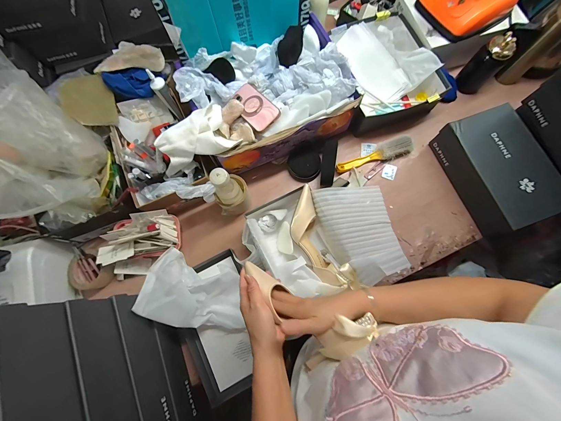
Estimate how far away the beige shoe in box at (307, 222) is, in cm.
59.6
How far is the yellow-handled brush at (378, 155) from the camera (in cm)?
69.5
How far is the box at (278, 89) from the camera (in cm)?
65.1
